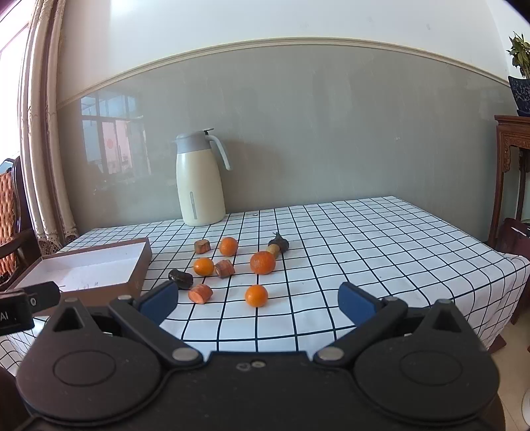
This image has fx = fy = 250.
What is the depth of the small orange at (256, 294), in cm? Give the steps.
Real span ≈ 3.0 cm
Opposite edges: (256, 284), (256, 307)
Span in pixels = 307 - 284 = 23 px
Depth = focal length × real span / span in pixels = 250 × 3.0 / 23 = 32.6 cm
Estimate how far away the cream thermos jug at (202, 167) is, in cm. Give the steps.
Real span ≈ 26.2 cm
Opposite edges: (201, 130), (206, 224)
Span in pixels = √((206 - 201)² + (224 - 130)²) = 94 px
Depth = focal length × real span / span in pixels = 250 × 26.2 / 94 = 69.7 cm
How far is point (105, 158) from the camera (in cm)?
74.4
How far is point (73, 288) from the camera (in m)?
0.381
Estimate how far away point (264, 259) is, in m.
0.395
